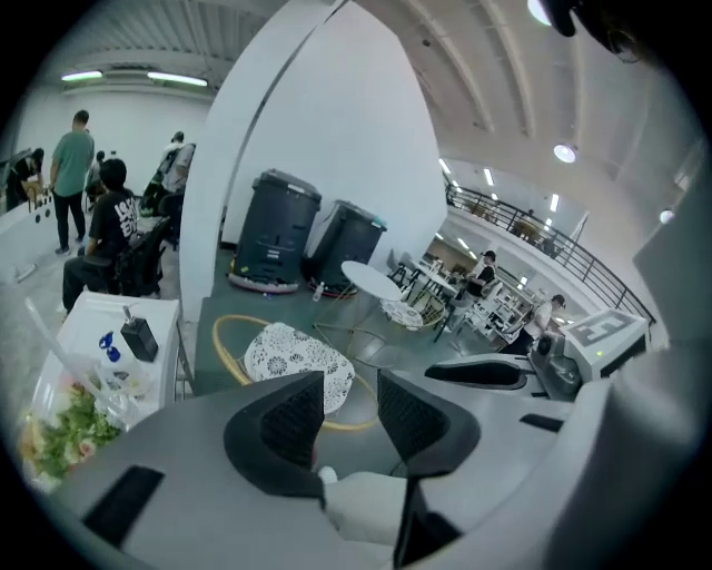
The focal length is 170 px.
[request] What's the distance to the point at (415, 143) from the camera position? Give it in cm.
[reply] That's 204 cm.
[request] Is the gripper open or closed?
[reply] The gripper is open, with a gap between its two dark fingers.
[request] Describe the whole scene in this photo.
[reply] A robot's gripper with dark padded fingers is in the foreground of a large indoor space with white walls and high ceilings. Two big dark bins stand against a white wall near a round table and some chairs, and several people are sitting or standing on the left and right sides. A railed upper level is visible in the background on the right.
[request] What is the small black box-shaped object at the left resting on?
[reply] It is resting on a white table.
